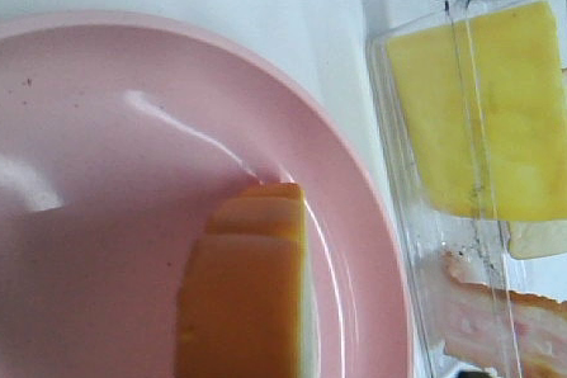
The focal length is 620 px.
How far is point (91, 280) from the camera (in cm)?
17.4
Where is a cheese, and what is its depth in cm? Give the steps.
Pixel: (501, 164)
Edges: (467, 21), (517, 219)
Span in the image = sqrt((517 - 467)^2 + (219 - 21)^2) = 204 px
True span ≈ 8.0 cm
Depth = focal length * true span / span in the image = 620 * 8.0 / 204 = 24.3 cm
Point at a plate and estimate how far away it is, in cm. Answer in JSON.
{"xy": [88, 136], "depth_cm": 17.0}
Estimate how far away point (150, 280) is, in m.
0.188
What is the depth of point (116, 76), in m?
0.168
